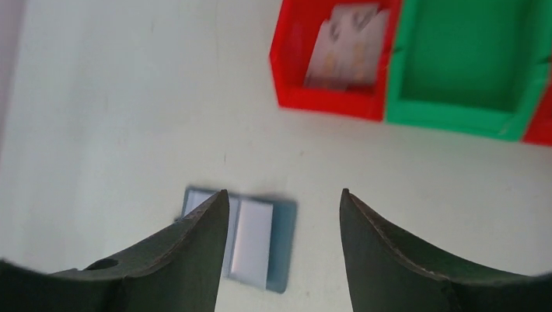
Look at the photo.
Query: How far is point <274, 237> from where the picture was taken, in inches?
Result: It's about 15.7 in away.
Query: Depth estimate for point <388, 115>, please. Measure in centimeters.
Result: About 33.2 cm.
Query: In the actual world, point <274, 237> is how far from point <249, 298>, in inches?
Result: 3.1 in or so.
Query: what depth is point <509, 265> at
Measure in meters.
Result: Roughly 0.305 m.
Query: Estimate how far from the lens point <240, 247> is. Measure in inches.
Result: About 16.3 in.
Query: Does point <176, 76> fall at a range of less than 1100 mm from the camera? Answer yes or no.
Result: Yes
